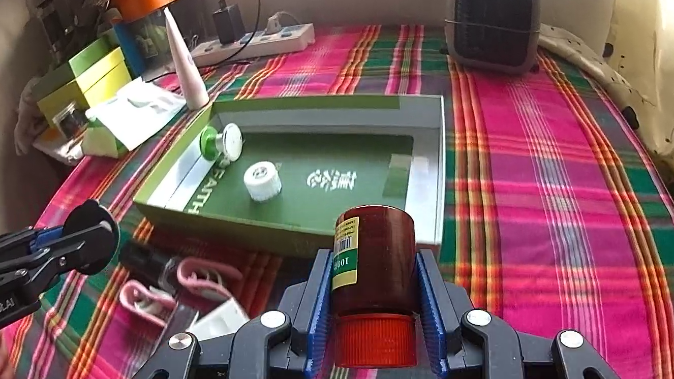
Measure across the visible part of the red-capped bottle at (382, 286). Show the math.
Actual size ~ 2.8 cm
Endpoints: (332, 286), (417, 286)
Size in pixels = 417 - 332 = 85 px
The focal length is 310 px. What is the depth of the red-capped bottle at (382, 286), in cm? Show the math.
Distance = focal length * actual size / size in pixels = 310 * 2.8 / 85 = 10.2 cm
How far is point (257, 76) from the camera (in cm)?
40.9
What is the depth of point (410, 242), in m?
0.109
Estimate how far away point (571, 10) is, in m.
0.416
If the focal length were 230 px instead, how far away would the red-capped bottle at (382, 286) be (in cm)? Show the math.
Distance = focal length * actual size / size in pixels = 230 * 2.8 / 85 = 7.6 cm
